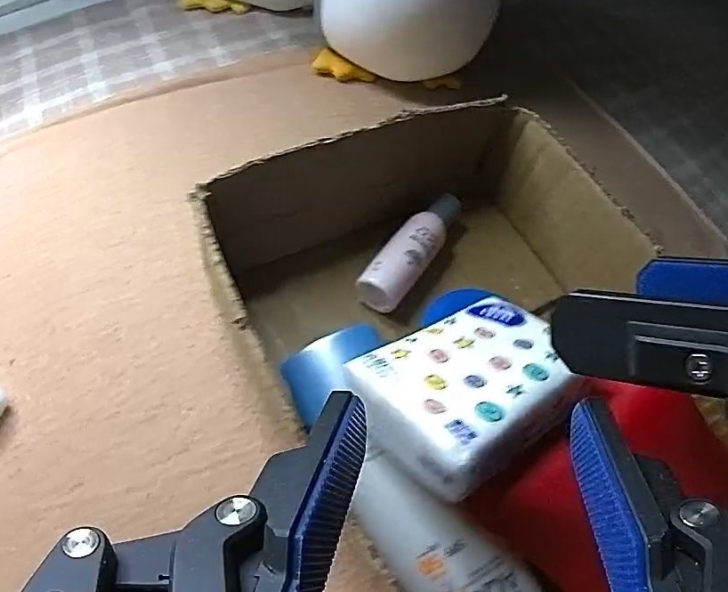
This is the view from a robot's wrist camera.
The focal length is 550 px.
(1) Looking at this photo, what's the depth of the spot at pixel (222,537)?
Solution: approximately 7.7 cm
(2) Quick one: depth of the spot at pixel (310,310)?
Solution: approximately 25.1 cm
(3) What is the distance between the camera and the spot at pixel (309,317)?
Solution: approximately 24.9 cm
(4) Between the spot at pixel (603,324) and the spot at pixel (309,317), what's the distance?
Solution: approximately 15.9 cm
(5) how far is the spot at pixel (318,98) from the spot at pixel (310,310) in real life
Solution: approximately 15.8 cm
(6) Need depth of the spot at pixel (563,533) from the camera.
Solution: approximately 15.6 cm
(7) How far away does the spot at pixel (603,324) sit from the point where this was shot?
Solution: approximately 11.0 cm
(8) Between the spot at pixel (222,537) and the spot at pixel (509,387), what's the distance?
Solution: approximately 11.6 cm
